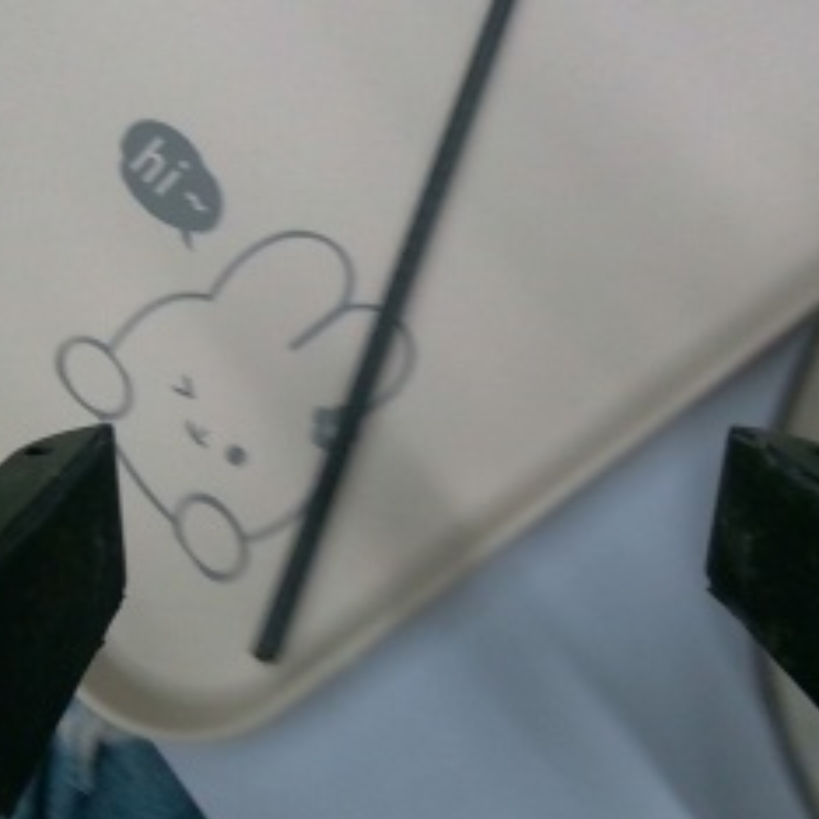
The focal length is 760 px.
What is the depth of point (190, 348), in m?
0.18
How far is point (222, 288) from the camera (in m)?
0.18
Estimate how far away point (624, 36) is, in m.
0.17
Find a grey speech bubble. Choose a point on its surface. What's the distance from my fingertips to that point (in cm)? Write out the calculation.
Where the fingertips would meet: pixel (412, 463), depth: about 11.2 cm
Grey speech bubble: pixel (176, 180), depth: about 18.1 cm
Forward = object depth - fingertip depth = 18.1 - 11.2 = 6.9 cm
Right of the fingertips: about -5.1 cm
Down from the fingertips: about -6.4 cm
Distance = sqrt(forward^2 + right^2 + down^2) = sqrt(6.9^2 + (-5.1)^2 + (-6.4)^2) = 10.7 cm
